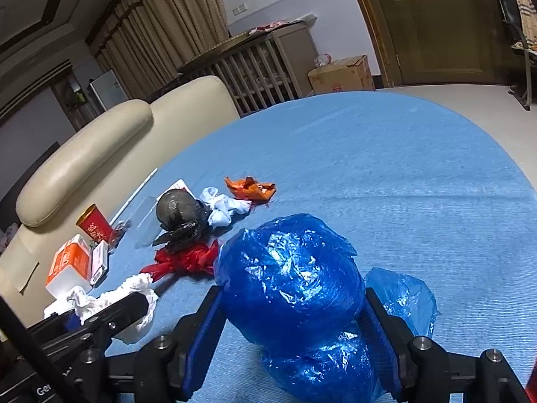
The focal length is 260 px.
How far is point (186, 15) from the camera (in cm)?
218.8
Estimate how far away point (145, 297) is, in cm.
16.2
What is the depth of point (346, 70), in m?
1.839
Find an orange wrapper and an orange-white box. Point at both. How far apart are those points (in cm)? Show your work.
Orange wrapper: at (247, 188), depth: about 35.5 cm
Orange-white box: at (69, 270), depth: about 35.0 cm
Difference across the image: about 36.9 cm
Depth difference = 35.5 - 35.0 = 0.5 cm
Distance = sqrt(difference across the image^2 + depth difference^2) = sqrt(36.9^2 + 0.5^2) = 36.9 cm
